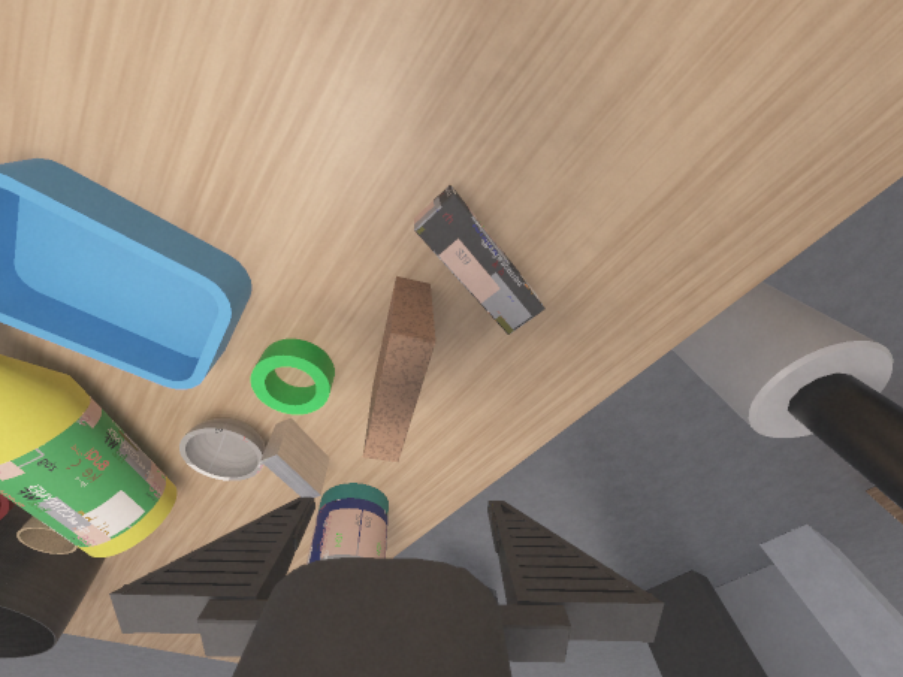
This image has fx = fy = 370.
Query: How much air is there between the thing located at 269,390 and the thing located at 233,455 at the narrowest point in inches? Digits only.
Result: 1.4
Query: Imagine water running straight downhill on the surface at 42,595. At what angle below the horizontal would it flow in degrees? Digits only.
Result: 88
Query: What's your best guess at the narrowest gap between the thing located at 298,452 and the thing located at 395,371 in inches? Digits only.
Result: 2.7
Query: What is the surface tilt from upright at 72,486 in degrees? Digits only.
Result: 48
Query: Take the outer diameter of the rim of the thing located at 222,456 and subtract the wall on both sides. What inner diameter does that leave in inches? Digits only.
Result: 2.0
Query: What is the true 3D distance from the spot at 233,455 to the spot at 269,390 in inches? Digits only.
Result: 3.7
